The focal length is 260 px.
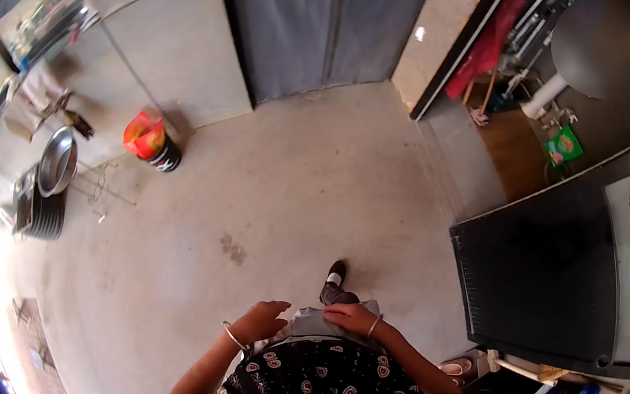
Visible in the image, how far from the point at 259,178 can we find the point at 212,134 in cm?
46.8

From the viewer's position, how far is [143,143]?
109.8 cm

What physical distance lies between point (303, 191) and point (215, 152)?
60.4 centimetres

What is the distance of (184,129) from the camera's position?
142.8 centimetres

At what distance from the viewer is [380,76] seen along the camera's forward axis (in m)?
1.567

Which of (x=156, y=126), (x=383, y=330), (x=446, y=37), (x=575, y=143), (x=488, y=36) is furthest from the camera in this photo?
(x=575, y=143)

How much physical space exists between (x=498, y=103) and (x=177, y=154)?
229.3cm

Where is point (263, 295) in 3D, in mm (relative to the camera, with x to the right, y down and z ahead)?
(-281, 514, 1265)

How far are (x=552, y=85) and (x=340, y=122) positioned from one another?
1.986 m

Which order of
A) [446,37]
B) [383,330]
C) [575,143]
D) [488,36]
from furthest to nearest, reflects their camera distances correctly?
[575,143] → [446,37] → [488,36] → [383,330]

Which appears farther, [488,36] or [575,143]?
[575,143]

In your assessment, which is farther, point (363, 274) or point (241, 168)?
point (241, 168)

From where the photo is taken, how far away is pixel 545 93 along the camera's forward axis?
4.727 ft

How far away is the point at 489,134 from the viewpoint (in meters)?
1.687

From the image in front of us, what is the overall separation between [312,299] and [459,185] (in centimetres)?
113.6

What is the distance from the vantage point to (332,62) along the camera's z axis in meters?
1.338

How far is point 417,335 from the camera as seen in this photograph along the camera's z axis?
121.1cm

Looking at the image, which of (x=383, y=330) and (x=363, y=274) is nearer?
(x=383, y=330)

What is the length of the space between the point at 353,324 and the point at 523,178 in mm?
1970

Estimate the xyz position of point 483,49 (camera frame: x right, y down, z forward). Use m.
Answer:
(0.821, -0.743, 0.920)

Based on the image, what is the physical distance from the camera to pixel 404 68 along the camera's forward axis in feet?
4.722

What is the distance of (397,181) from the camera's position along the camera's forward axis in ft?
4.739

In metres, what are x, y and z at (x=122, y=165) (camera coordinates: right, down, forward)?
(-1.387, -0.202, 1.443)
